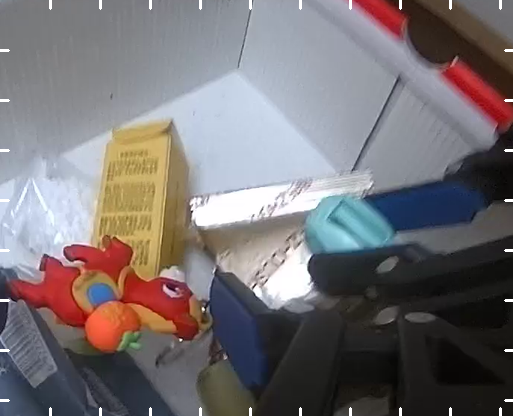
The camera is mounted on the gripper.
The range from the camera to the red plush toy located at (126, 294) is 6.0 inches.
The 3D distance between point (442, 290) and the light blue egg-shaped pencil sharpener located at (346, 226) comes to 2.7 inches.
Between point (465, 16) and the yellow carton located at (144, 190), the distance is 68.7 inches.
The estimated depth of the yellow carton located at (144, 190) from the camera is 9.1 inches.
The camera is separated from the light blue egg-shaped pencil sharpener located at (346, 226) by 8.3 inches.
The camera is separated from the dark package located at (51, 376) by 6.5 inches.
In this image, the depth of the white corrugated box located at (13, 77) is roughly 8.7 inches.
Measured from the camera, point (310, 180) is 10.5 inches away.
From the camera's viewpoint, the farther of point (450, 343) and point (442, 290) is point (442, 290).
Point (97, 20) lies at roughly 9.1 inches from the camera.
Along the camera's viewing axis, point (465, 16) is 66.2 inches out.
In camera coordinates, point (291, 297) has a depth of 8.8 inches.
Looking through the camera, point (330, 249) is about 8.1 inches away.
